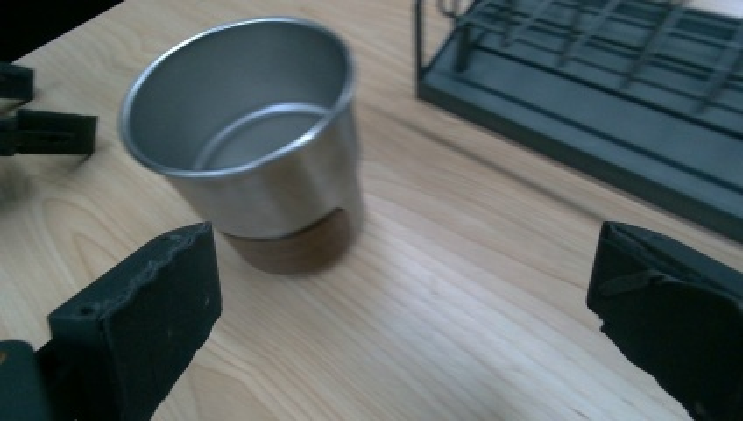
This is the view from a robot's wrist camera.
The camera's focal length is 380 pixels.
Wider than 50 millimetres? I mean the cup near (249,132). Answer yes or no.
Yes.
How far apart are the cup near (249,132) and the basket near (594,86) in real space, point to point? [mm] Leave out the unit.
171
